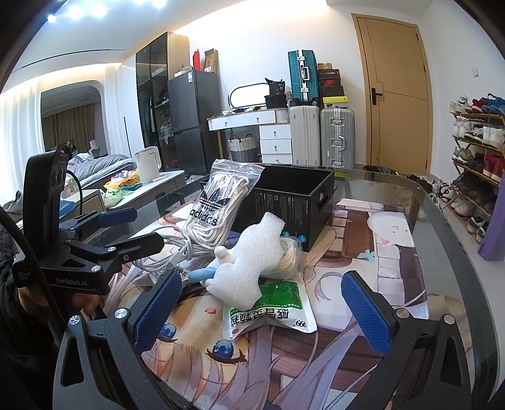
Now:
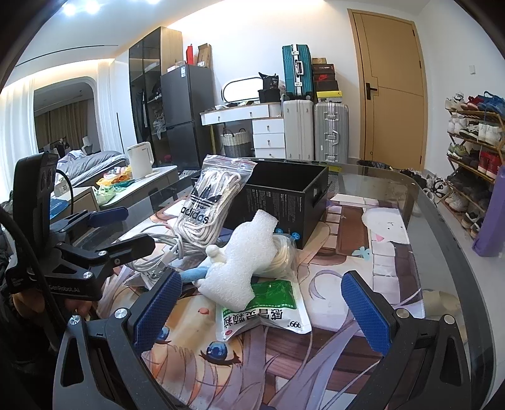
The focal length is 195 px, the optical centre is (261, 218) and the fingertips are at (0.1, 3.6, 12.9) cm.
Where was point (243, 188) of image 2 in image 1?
[251, 191]
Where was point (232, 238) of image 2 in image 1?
[240, 240]
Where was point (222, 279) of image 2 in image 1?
[230, 278]
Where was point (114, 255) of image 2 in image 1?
[123, 251]
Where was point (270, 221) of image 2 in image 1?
[277, 224]
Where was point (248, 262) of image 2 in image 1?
[256, 262]
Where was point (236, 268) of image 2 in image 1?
[244, 268]
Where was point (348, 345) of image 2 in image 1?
[353, 345]
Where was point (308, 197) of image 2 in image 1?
[315, 201]
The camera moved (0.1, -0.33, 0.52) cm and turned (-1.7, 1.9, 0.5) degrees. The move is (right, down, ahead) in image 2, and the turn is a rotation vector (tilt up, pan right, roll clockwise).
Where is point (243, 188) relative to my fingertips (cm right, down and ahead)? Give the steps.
In image 1: (251, 191)
Lens distortion: small
Corrected for the turn = (251, 191) rotated by (1.7, -1.9, -0.5) degrees = (244, 185)
Parallax in y = 185 - 188 = -3 px, too small to triangulate
Depth ≈ 23.1 cm
Right of the camera ≈ -2.3 cm
Down from the camera ≈ -3.6 cm
From the fingertips = (right, down, depth) - fingertips = (-2.3, -3.6, 23.1) - (0.1, 3.6, 12.9) = (-2.4, -7.2, 10.2) cm
Between the fingers? no
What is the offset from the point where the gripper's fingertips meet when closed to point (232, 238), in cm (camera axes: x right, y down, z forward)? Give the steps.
In image 1: (240, 240)
Lens distortion: small
Corrected for the turn = (240, 240) rotated by (1.7, -1.9, -0.5) degrees = (234, 234)
Parallax in y = 234 - 238 = -4 px, too small to triangulate
Depth ≈ 17.3 cm
Right of the camera = (x - centre x) · depth / focal length = (232 - 261) · 17.3 / 195 = -2.6 cm
Down from the camera = (y - centre y) · depth / focal length = (238 - 218) · 17.3 / 195 = 1.8 cm
From the fingertips = (right, down, depth) - fingertips = (-2.6, 1.8, 17.3) - (0.1, 3.6, 12.9) = (-2.7, -1.8, 4.4) cm
Between the fingers? no
